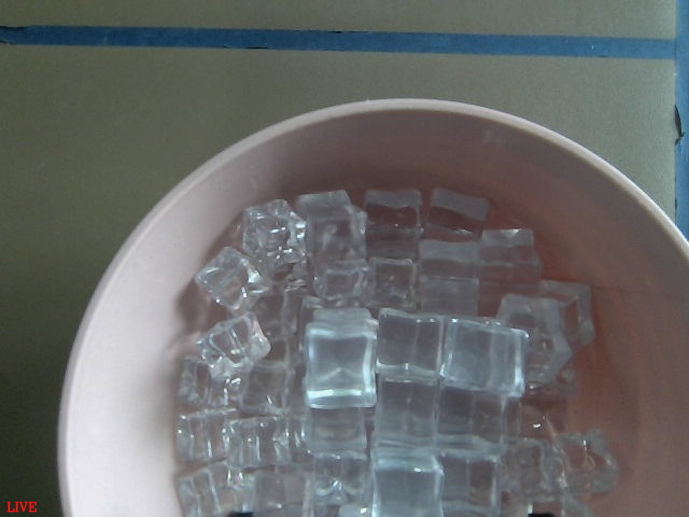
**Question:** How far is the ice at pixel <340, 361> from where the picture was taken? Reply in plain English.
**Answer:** Somewhere near 18.3 cm.

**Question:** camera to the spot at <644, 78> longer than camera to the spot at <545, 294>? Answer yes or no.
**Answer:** yes

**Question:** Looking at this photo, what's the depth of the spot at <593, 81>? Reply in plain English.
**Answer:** 24.6 cm from the camera.

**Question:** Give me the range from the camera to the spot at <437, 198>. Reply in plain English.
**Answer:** I'd say 19.7 cm.

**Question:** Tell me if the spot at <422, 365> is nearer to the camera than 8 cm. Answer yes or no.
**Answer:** no

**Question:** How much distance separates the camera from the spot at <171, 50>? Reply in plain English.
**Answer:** Around 25.0 cm.

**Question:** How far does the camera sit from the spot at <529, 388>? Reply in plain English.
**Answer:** Depth: 19.5 cm.

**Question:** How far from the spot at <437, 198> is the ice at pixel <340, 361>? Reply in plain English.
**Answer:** I get 7.4 cm.

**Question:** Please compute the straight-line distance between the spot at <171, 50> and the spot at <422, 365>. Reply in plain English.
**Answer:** 19.6 cm

